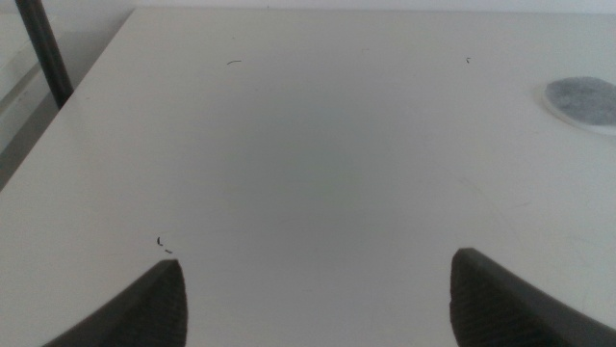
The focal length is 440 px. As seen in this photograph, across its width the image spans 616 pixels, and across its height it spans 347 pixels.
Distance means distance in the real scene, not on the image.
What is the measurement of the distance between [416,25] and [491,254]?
0.37 m

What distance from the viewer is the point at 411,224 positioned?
11.42 inches

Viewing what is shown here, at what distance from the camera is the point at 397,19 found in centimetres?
56.7

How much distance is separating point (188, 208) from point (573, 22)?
54.7 cm

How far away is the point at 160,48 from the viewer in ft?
1.62

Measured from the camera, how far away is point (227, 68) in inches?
18.02

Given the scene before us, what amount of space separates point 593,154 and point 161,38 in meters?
0.46

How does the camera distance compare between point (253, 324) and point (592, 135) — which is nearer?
point (253, 324)

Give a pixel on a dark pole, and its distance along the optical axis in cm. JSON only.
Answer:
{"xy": [43, 53], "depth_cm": 38.2}

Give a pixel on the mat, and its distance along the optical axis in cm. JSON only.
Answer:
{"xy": [584, 99], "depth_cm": 40.3}

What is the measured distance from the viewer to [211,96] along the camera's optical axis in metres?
0.41

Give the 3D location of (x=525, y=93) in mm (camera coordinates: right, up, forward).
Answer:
(210, 78, 423)

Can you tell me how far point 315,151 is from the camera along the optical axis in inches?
13.78

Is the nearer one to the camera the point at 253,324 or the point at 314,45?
the point at 253,324

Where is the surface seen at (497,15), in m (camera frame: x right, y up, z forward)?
(0.251, 0.209, 0.582)

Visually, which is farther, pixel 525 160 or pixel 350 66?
pixel 350 66

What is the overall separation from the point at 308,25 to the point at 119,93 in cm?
24.9

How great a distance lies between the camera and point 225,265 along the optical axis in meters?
0.26

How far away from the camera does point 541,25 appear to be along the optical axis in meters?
0.56
